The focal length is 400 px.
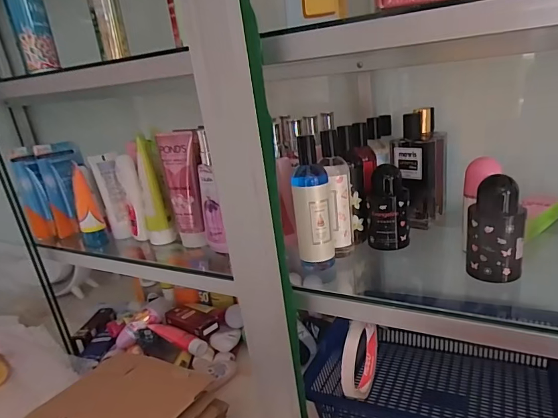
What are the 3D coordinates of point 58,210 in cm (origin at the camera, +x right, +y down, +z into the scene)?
(-36.0, 0.5, 70.9)

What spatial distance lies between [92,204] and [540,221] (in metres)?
0.62

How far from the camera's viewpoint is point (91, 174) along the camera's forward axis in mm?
632

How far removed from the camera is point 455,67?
0.55 metres

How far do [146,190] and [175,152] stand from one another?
0.245 ft

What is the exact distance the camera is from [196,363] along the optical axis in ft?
2.27

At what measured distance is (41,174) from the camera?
2.253 feet

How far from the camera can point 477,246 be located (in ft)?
1.20

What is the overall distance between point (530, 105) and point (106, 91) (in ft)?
3.92

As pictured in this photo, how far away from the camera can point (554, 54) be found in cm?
47.1

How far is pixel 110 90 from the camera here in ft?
4.34

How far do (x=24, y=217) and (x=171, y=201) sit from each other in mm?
287

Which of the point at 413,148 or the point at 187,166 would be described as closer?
the point at 413,148

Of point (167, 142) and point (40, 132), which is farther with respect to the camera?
point (40, 132)

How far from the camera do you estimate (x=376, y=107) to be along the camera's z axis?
0.62m

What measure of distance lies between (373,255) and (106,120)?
1.06 meters

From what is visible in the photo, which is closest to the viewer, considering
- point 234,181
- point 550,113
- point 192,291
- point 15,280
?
point 234,181

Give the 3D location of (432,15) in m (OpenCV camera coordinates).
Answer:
(0.207, -0.258, 0.526)

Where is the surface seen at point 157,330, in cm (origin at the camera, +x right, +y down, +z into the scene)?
(-21.7, 22.4, 74.4)

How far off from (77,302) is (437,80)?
1000 millimetres

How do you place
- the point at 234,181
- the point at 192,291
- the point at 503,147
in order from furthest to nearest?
1. the point at 192,291
2. the point at 503,147
3. the point at 234,181

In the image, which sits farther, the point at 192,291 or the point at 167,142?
the point at 192,291

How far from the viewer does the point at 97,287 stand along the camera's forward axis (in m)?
1.11
